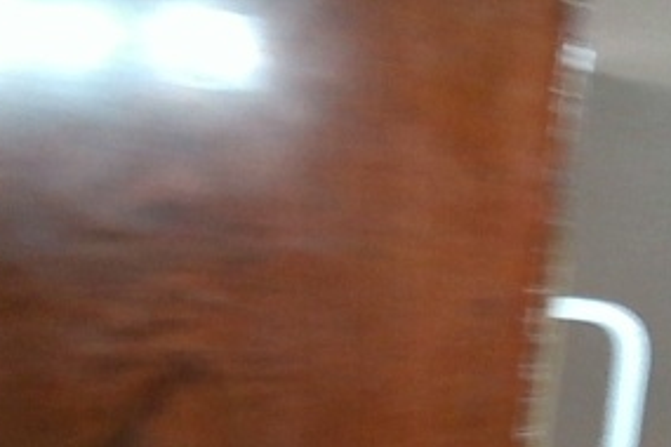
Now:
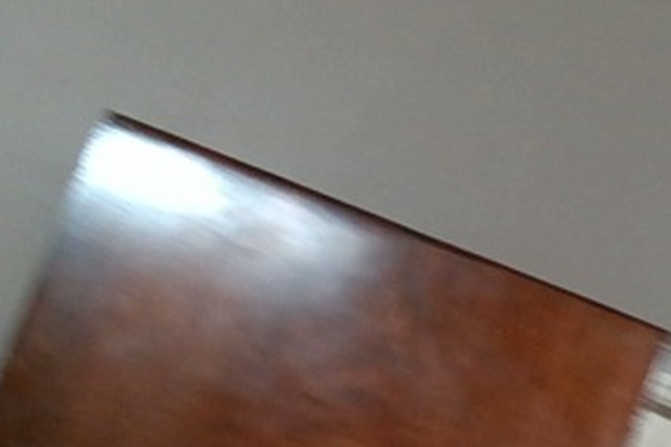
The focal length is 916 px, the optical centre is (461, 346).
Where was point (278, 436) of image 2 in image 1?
[83, 297]
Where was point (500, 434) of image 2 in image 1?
[373, 203]
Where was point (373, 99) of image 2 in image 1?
out of view
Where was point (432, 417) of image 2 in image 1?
[274, 208]
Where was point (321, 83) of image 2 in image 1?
out of view
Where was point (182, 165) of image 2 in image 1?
out of view
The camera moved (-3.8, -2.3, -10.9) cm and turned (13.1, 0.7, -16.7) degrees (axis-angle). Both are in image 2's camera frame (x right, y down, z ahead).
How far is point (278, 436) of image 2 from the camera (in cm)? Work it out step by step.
Same point in image 1: (83, 297)
Lens distortion: small
Corrected for the turn = (83, 297) rotated by (-13.1, -0.7, 16.7) degrees = (70, 395)
Disparity in x = 70 - 278 = -208 px
Pixels from centre = 70 - 461 = -391 px
Depth = (focal length × move right - pixels from centre × move ahead) / disparity = (916 × (-3.8) - (-391) × (-10.9)) / (-208) = (-3480.8 - 4261.9) / (-208) = -7742.7 / (-208) = 37.2 cm
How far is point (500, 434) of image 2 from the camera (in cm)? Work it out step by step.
Same point in image 1: (373, 203)
Lens distortion: small
Corrected for the turn = (373, 203) rotated by (-13.1, -0.7, 16.7) degrees = (377, 390)
Disparity in x = 377 - 500 = -123 px
Pixels from centre = 377 - 461 = -84 px
Depth = (focal length × move right - pixels from centre × move ahead) / disparity = (916 × (-3.8) - (-84) × (-10.9)) / (-123) = (-3480.8 - 915.6) / (-123) = -4396.4 / (-123) = 35.7 cm
